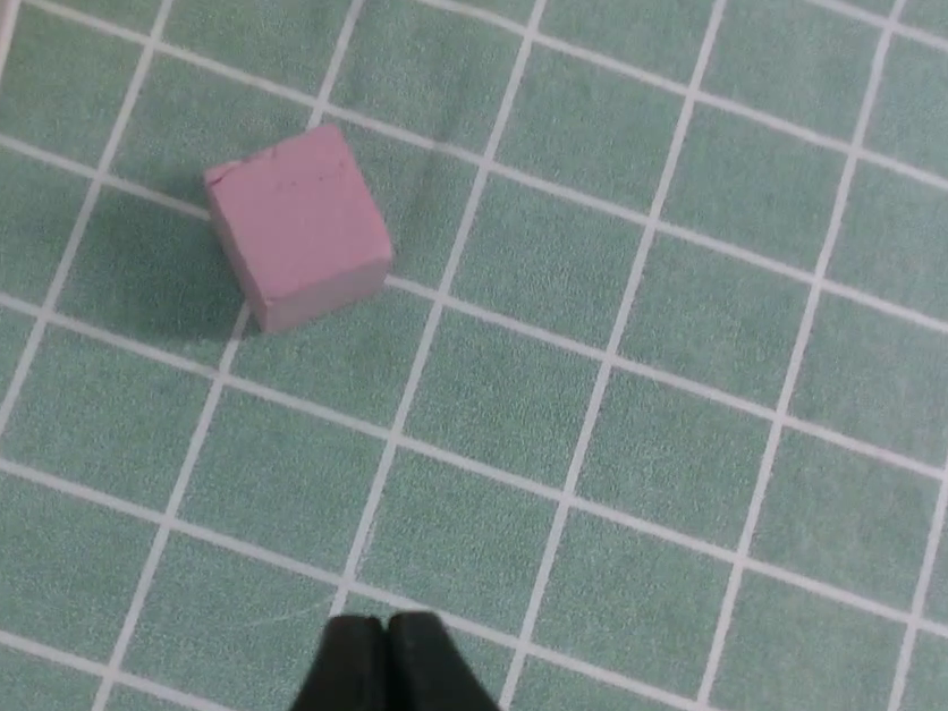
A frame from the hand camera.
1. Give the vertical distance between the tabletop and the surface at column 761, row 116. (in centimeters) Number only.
0.0
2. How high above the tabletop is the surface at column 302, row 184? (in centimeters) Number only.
3.7
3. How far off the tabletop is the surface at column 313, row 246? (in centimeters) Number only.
3.7
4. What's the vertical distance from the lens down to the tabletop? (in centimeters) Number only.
27.4
